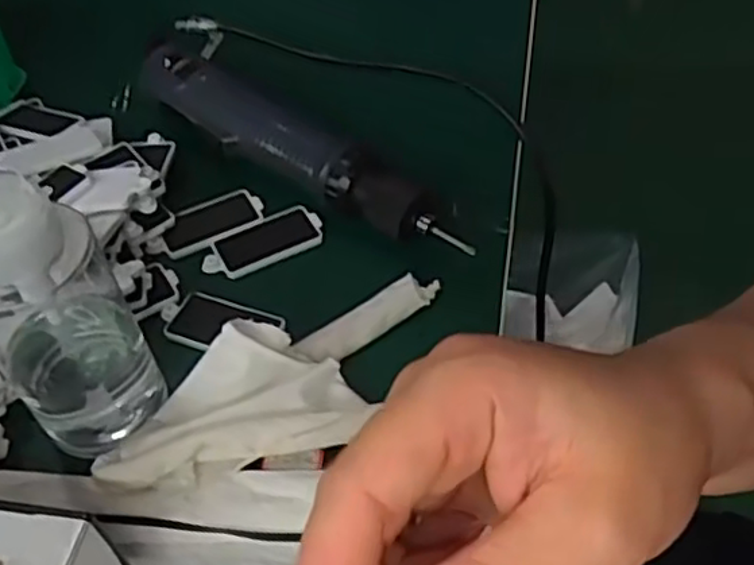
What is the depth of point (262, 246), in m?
0.470
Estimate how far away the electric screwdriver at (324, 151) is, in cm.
49.1
